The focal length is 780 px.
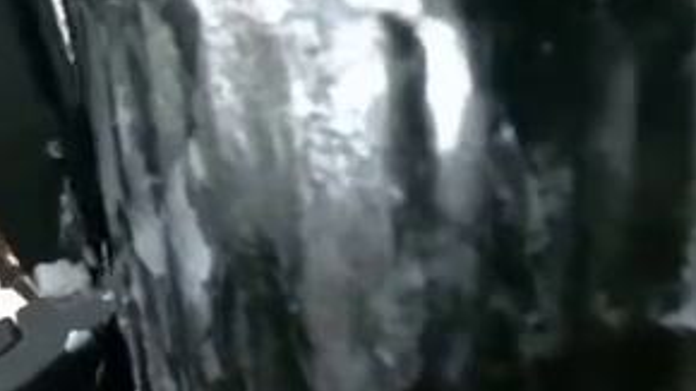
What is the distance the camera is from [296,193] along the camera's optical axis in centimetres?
5.2

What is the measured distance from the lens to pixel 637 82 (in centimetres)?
4.3

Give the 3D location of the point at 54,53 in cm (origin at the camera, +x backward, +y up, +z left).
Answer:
(-6.6, 1.2, 2.4)

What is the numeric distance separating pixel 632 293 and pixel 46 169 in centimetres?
4.9

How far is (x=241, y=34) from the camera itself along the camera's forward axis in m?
0.048

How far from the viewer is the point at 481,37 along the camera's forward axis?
0.043 meters

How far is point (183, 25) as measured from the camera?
0.050m

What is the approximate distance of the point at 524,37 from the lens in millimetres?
43

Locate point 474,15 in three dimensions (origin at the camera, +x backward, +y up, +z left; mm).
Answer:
(-43, 10, -7)

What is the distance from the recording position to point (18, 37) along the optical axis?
2.48 inches

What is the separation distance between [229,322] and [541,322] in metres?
0.023

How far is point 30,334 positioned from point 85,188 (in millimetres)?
15

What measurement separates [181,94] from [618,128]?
2.9cm

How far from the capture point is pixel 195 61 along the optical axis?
0.167ft

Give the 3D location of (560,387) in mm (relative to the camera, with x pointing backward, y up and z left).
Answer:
(-52, -13, -14)

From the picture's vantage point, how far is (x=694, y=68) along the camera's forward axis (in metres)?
0.042

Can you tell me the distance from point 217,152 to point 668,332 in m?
0.032
